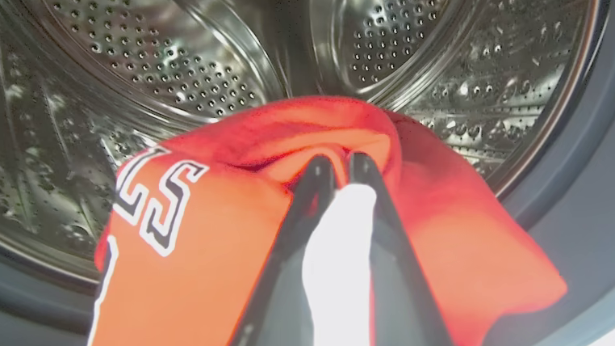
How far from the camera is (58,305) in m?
0.233

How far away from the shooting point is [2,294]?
0.207 m

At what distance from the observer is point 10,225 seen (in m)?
0.233

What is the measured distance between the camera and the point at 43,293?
0.230 metres

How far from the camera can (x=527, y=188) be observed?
0.234 m

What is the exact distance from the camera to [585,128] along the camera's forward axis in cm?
18.5
